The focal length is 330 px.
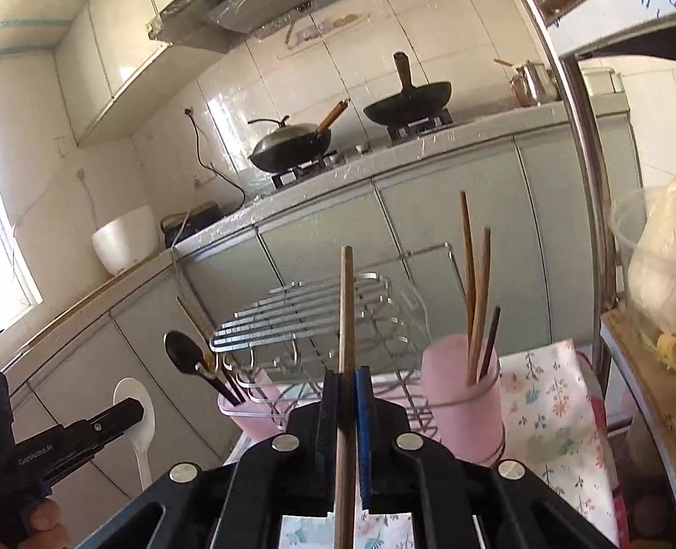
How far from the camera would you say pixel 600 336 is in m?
0.380

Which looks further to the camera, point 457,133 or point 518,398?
point 457,133

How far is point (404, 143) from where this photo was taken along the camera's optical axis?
777 millimetres

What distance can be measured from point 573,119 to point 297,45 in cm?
132.1

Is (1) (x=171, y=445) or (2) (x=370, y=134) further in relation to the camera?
(2) (x=370, y=134)

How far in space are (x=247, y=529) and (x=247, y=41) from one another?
5.603 feet

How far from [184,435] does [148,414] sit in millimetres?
936

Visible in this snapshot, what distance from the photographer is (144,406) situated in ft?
0.683

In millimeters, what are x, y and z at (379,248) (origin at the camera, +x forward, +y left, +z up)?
(927, -117, 73)

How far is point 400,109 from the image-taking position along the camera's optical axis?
92.1cm

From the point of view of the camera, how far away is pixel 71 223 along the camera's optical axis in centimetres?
118.0

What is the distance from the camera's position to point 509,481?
5.8cm

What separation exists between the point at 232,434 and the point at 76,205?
130.0 centimetres

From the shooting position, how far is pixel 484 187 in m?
0.774

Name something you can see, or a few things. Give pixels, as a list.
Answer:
- wooden chopstick [347,314]

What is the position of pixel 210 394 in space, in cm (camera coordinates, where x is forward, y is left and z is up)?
(111.5, 47.8, -44.0)

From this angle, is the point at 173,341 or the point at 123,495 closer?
the point at 173,341

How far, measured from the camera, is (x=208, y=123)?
146.4 centimetres
